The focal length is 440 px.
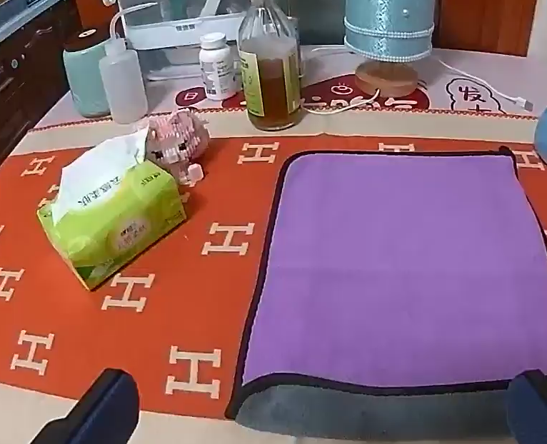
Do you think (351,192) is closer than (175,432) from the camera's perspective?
No

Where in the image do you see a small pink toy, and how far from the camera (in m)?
(178, 136), 0.488 m

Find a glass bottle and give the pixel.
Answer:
(273, 65)

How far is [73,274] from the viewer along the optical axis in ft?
1.43

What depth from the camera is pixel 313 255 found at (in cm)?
41.4

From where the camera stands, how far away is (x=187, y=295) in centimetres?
40.3

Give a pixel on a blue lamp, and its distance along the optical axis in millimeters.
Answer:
[390, 1], 524 millimeters

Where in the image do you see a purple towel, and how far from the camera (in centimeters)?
(410, 275), 38.5 centimeters

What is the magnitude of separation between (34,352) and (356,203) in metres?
0.36

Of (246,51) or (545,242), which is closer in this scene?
(545,242)

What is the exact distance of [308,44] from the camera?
83.6 centimetres

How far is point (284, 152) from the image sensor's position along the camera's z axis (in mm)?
547

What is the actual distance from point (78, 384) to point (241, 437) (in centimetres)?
15.7

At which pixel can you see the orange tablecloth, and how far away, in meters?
(0, 279), 0.444 meters

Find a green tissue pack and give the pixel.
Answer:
(114, 222)

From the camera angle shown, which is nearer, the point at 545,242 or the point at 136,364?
the point at 136,364

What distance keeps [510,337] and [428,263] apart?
0.346ft

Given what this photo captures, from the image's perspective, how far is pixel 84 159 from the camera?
46.6 centimetres

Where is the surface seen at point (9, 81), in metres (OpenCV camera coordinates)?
(-1.054, -0.566, 1.453)

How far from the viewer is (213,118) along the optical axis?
0.63 metres

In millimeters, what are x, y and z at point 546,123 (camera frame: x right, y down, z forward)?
(338, -129, 466)

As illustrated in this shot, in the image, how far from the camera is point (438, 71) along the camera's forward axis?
27.15 inches

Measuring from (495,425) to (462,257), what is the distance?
0.17 meters
